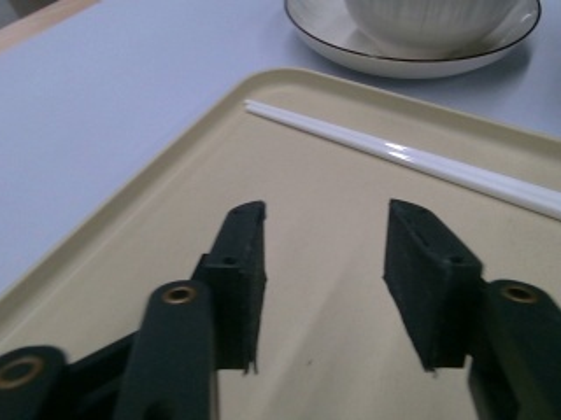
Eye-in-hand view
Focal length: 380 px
Prompt: Is pixel (411, 70) more remote from the camera than pixel (49, 41)?
Response: No

Prompt: If I'm looking through this camera, how far away is pixel (521, 177) in centimetres? Reply in plain English.
Response: 19.6 centimetres.

Prompt: Please tell me the depth of pixel (242, 195) as seen from the camera. Answer in centimetres. Reply in plain English.
Response: Maybe 20.3 centimetres.

